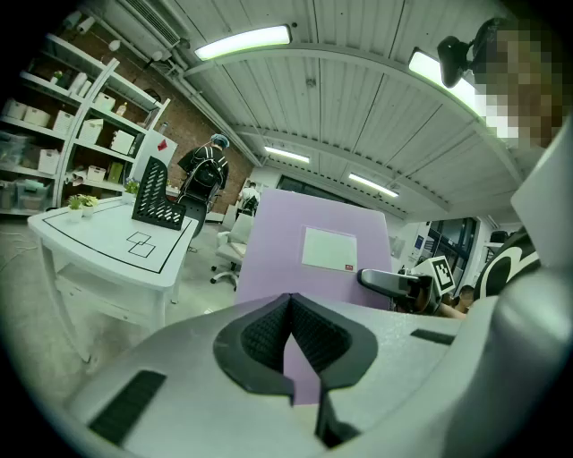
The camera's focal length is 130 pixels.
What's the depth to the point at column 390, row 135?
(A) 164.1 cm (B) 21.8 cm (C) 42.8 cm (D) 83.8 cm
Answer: (A) 164.1 cm
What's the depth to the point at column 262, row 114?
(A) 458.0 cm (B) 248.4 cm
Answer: (B) 248.4 cm
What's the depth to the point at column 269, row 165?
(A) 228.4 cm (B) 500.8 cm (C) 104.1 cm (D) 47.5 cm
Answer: (B) 500.8 cm
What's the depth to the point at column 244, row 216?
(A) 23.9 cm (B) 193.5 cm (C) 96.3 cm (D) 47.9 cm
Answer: (B) 193.5 cm
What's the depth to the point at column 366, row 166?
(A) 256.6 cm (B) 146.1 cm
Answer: (A) 256.6 cm
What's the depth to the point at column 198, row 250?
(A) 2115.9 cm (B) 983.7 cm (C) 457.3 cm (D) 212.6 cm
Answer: (D) 212.6 cm
